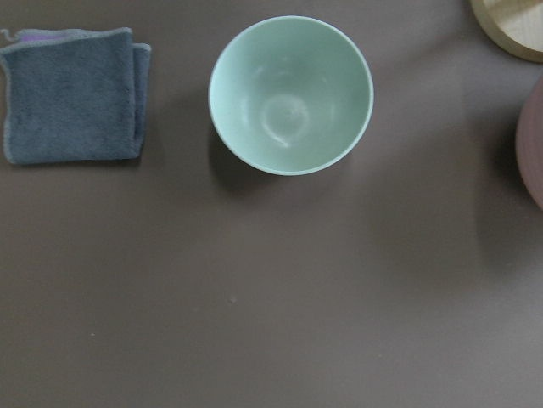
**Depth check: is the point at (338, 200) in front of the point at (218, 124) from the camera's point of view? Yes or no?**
No

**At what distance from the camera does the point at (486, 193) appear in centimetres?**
About 37 cm

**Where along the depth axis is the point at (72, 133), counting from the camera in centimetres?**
About 36 cm

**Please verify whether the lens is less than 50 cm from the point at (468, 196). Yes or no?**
Yes

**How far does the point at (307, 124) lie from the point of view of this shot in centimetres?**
About 37 cm

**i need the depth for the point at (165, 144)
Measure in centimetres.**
About 37 cm

